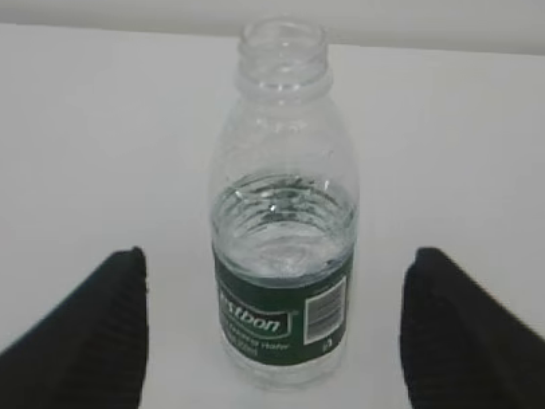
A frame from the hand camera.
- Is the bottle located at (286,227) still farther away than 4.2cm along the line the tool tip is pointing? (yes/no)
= Yes
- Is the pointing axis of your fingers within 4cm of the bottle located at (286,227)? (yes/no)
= No
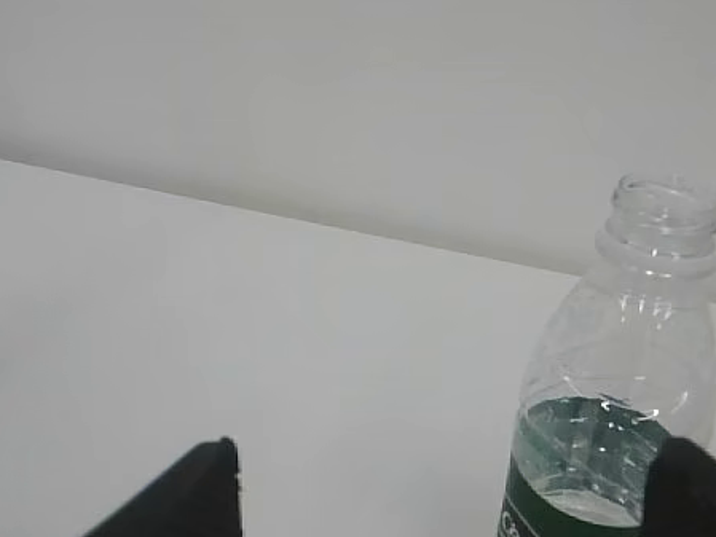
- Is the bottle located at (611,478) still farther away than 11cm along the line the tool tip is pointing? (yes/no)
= No
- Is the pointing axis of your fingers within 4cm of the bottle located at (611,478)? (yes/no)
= No
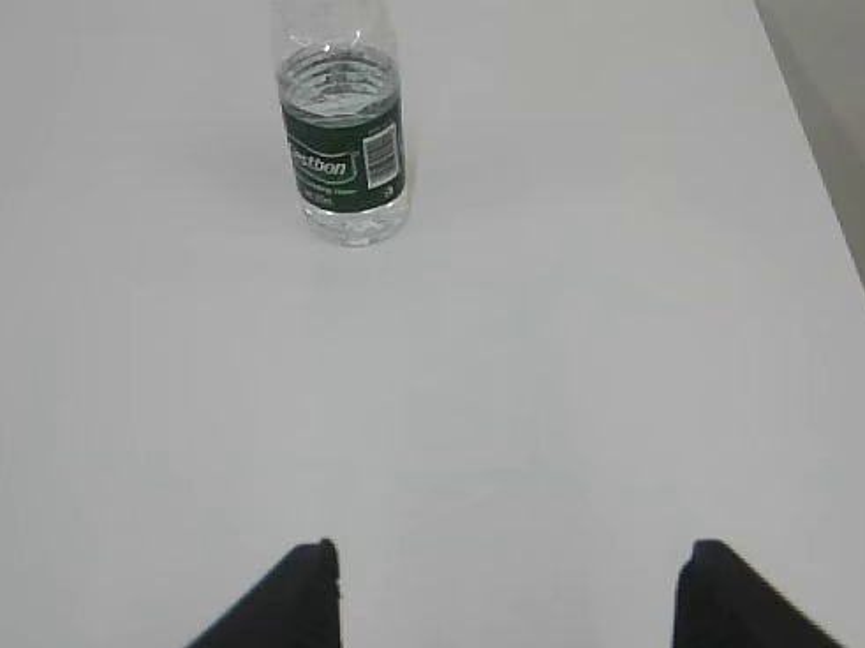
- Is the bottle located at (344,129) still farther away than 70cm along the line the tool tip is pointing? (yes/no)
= No
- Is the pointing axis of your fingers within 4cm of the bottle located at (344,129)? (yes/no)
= No
